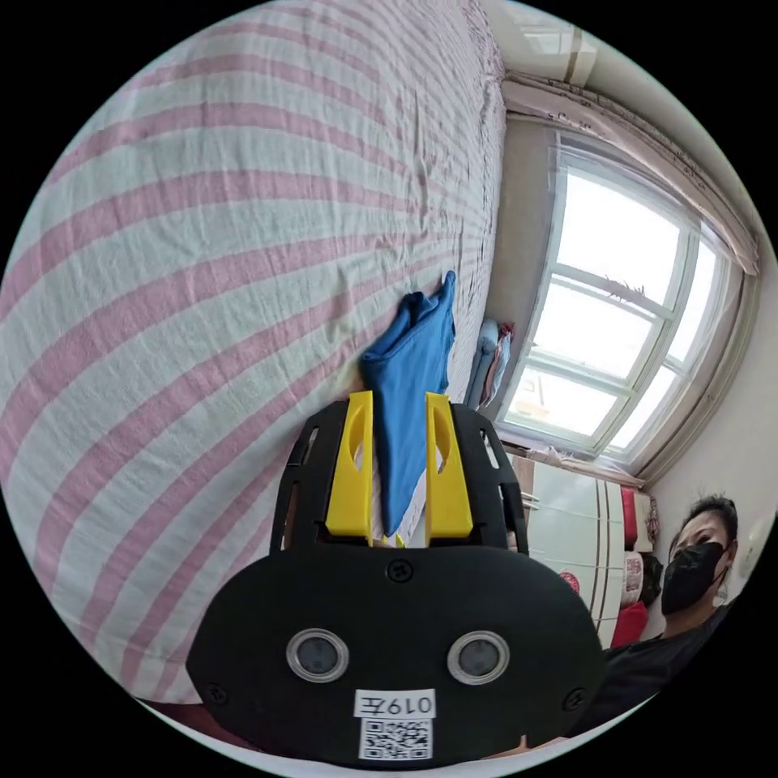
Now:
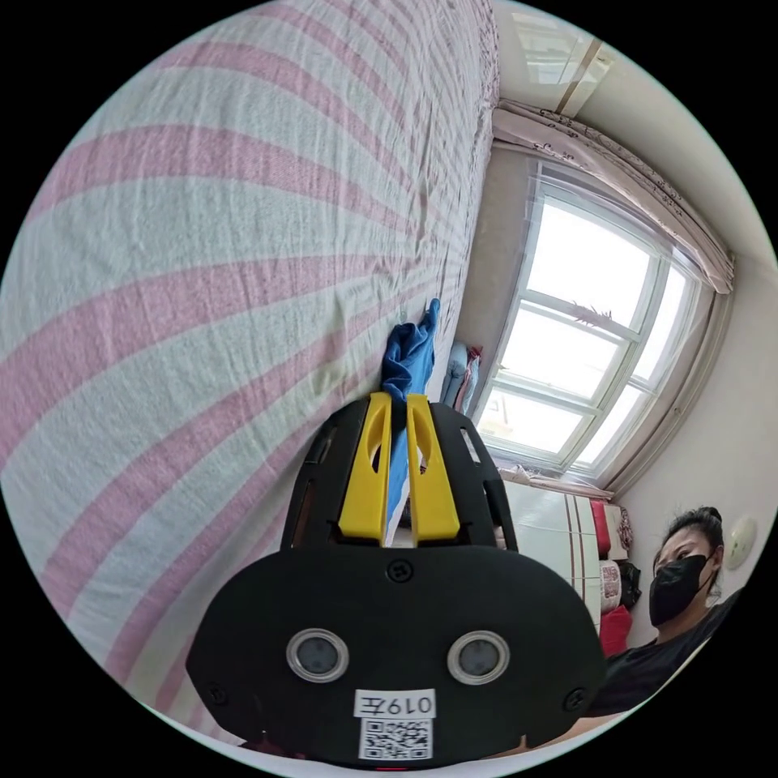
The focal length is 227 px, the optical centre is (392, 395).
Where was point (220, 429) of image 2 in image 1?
[254, 354]
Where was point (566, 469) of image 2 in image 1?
[599, 453]
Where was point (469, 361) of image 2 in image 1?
[500, 338]
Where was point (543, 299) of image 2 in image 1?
[574, 273]
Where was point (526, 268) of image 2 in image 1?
[555, 240]
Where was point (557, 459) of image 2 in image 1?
[590, 441]
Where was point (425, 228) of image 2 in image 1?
[428, 205]
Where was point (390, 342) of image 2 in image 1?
[400, 309]
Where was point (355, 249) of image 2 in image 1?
[353, 230]
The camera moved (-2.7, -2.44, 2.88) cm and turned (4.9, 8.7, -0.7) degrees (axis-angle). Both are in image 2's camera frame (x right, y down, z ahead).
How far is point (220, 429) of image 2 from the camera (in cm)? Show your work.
In image 1: (254, 354)
Lens distortion: too large to triangulate
Depth ≈ 6.2 cm
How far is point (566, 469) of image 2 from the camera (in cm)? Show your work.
In image 1: (599, 453)
Lens distortion: too large to triangulate
Depth ≈ 262.5 cm
